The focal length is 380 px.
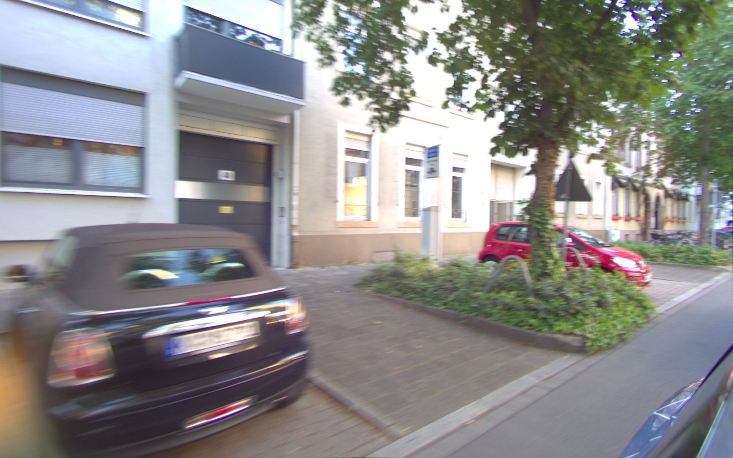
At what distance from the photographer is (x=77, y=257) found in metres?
2.46

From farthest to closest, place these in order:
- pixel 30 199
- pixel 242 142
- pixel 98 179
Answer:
pixel 242 142 → pixel 98 179 → pixel 30 199

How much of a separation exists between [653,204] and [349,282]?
32288 millimetres

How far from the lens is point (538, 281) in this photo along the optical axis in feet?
17.3

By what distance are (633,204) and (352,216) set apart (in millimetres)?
24689

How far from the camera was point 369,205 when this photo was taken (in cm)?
1132

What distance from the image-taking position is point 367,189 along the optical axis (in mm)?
11317

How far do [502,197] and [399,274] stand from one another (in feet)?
35.8

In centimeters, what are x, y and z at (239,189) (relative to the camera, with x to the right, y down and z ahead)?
(-298, -82, 923)

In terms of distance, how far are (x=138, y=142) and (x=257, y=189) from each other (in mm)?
2920

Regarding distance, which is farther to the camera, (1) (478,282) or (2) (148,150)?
(2) (148,150)

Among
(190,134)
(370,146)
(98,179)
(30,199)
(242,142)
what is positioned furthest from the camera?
(370,146)

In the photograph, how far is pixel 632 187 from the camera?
26390mm

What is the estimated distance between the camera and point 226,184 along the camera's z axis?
906 cm

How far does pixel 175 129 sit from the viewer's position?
7764 mm

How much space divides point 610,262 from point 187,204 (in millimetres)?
8991

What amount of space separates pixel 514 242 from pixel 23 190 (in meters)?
9.69

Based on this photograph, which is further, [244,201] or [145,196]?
[244,201]

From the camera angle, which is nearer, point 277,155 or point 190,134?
point 190,134

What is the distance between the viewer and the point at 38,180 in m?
6.44

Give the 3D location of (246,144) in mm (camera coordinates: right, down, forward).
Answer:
(-2844, -1905, 9373)

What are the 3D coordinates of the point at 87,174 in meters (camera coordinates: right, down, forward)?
(-5.00, -0.87, 6.93)

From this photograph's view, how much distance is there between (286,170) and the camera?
9.47m
